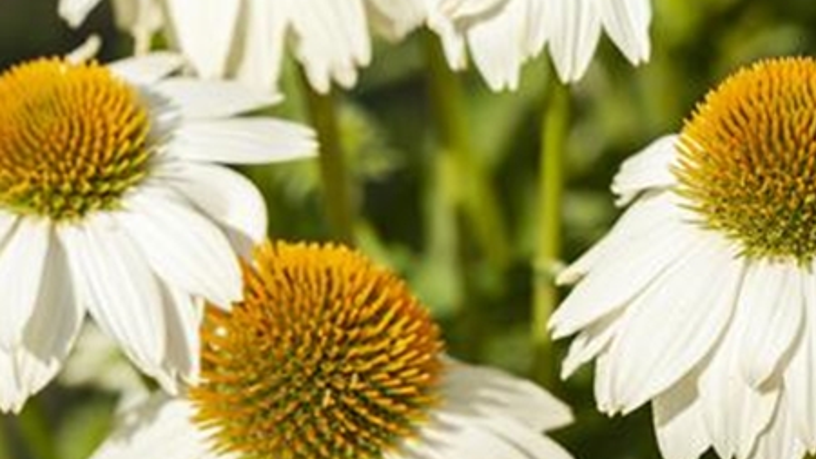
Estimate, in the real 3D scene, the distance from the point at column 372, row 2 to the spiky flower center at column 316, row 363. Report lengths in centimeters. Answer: 8.2 cm
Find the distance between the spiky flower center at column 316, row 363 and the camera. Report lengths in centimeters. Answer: 49.3 cm
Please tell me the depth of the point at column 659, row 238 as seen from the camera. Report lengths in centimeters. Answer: 48.2 cm
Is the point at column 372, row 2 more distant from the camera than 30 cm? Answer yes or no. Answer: yes
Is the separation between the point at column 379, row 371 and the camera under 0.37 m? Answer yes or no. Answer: no
